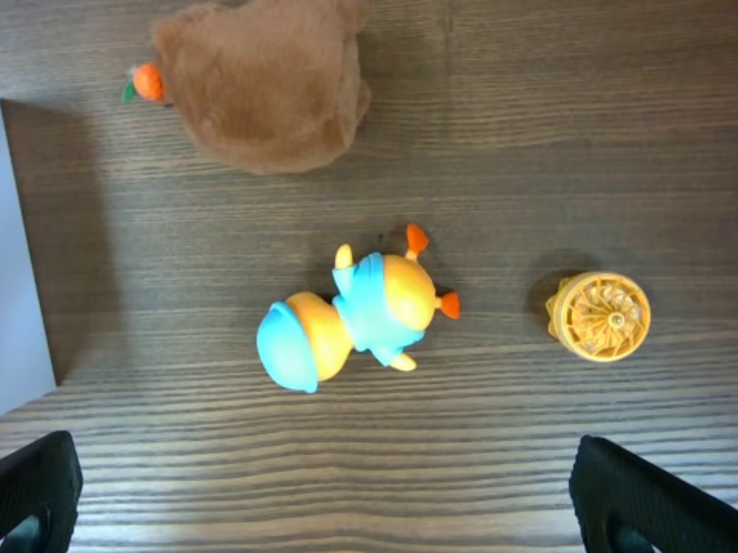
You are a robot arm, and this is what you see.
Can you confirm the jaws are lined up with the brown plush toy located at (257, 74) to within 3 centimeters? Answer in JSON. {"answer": false}
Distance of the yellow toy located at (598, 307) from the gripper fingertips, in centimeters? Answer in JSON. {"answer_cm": 23.7}
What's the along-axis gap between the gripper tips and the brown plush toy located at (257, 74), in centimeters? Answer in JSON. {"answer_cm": 16.2}
